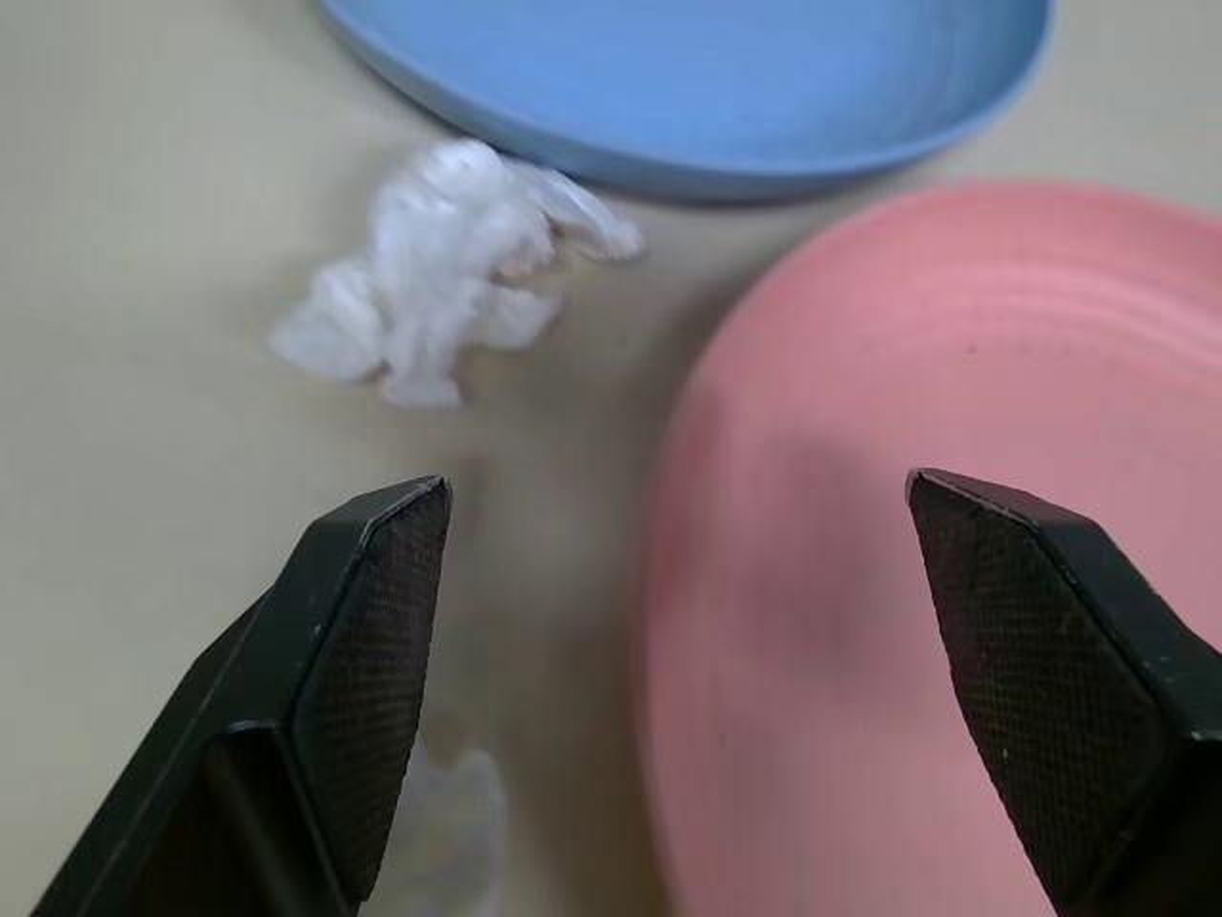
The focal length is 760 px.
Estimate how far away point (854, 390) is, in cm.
14.7
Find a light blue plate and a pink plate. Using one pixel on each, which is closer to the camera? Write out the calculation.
Light blue plate: pixel (898, 94), depth ≈ 19.3 cm
Pink plate: pixel (1020, 335), depth ≈ 16.3 cm
Depths: 16.3 < 19.3
Closer: pink plate
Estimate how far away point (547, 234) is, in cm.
14.6
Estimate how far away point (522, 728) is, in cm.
11.3
